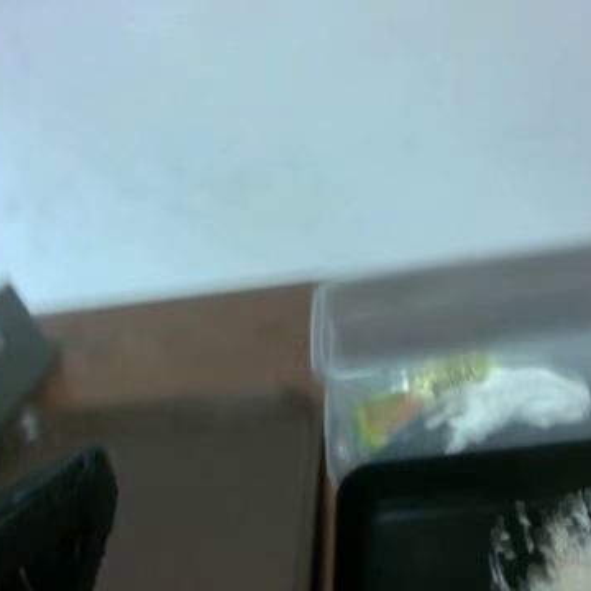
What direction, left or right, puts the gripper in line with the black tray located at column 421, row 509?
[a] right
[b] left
a
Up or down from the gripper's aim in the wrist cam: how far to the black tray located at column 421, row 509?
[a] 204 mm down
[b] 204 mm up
a
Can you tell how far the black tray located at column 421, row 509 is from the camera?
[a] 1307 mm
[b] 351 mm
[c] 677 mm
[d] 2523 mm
b
